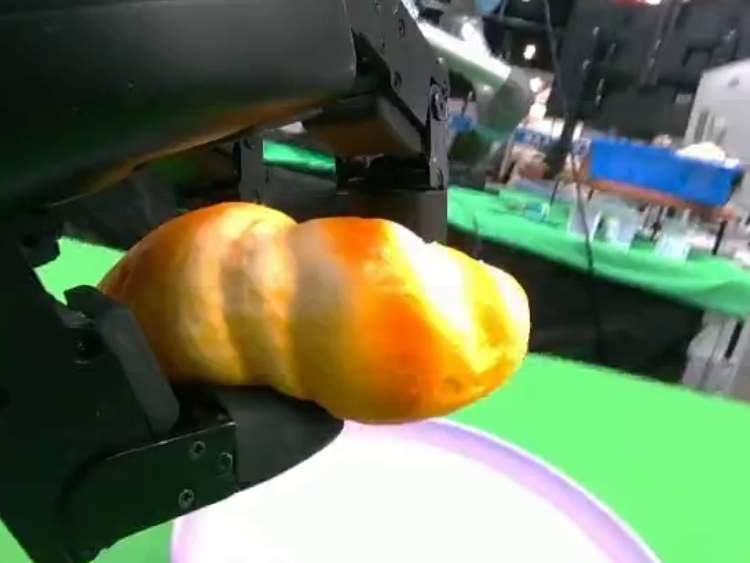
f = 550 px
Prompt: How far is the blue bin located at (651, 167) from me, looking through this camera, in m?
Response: 0.919 m

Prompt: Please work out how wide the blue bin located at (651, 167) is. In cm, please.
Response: 6.9 cm

